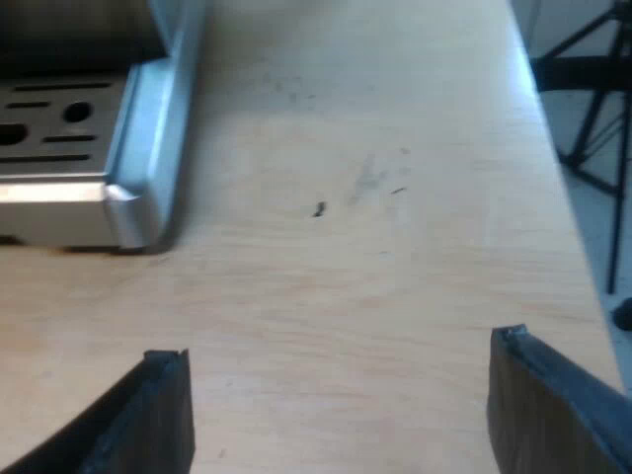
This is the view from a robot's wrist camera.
How far is the espresso machine at pixel (x=148, y=127) located from the spot at pixel (x=54, y=290)? Roughly is fine. -> 0.12 m
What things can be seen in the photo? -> Wooden tabletop, metal machine, dark gripper fingers, black stand
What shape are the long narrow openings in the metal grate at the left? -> Thin straight slots
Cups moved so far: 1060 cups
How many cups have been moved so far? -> 1060 cups
I need to know: is the espresso machine at pixel (x=148, y=127) over 0.9 m from the camera? (yes/no) -> no
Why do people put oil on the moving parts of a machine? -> Oil reduces friction, so the parts move smoothly and wear down more slowly.
How far does the spot at pixel (x=564, y=205) lie from the point of view of this shot? Roughly is fine. -> 0.40 m
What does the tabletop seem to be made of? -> Light wood
Say which is nearer to the lens: the spot at pixel (x=549, y=400) or the spot at pixel (x=83, y=164). -> the spot at pixel (x=549, y=400)
